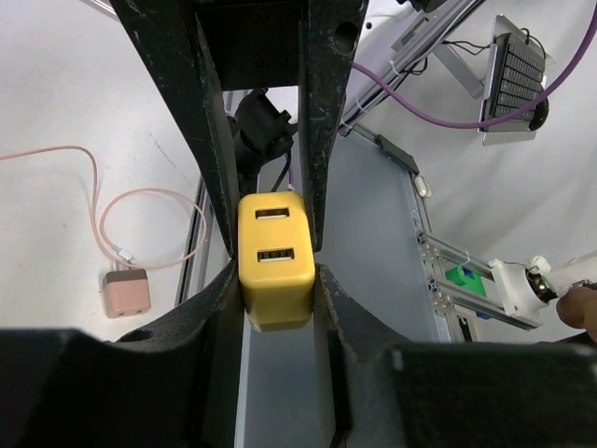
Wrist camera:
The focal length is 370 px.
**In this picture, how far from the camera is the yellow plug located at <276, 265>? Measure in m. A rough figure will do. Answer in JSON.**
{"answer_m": 0.12}

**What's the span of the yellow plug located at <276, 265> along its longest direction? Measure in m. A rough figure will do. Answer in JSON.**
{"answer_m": 0.05}

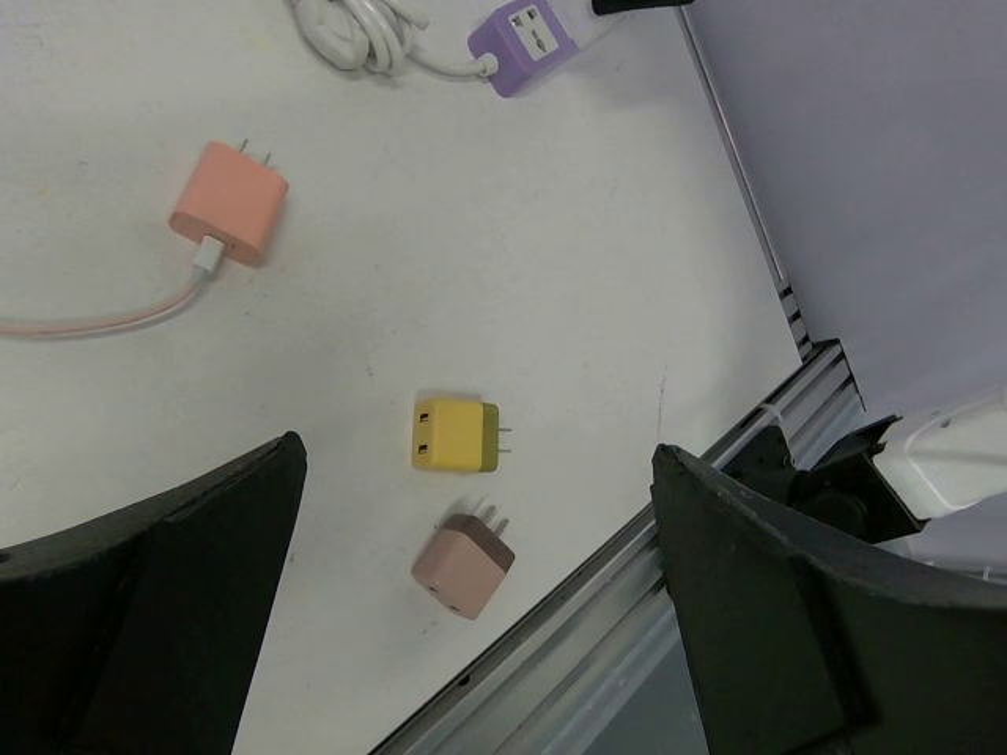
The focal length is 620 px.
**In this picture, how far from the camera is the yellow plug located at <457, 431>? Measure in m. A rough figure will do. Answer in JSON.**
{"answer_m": 0.35}

